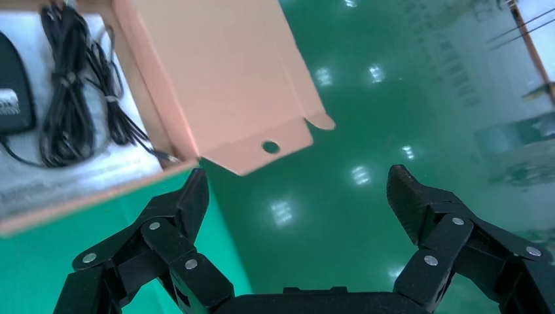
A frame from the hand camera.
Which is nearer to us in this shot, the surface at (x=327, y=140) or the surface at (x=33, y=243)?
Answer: the surface at (x=33, y=243)
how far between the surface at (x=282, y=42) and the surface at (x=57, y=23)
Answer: approximately 0.300 meters
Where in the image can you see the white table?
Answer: not in the image
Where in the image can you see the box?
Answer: (x=99, y=197)
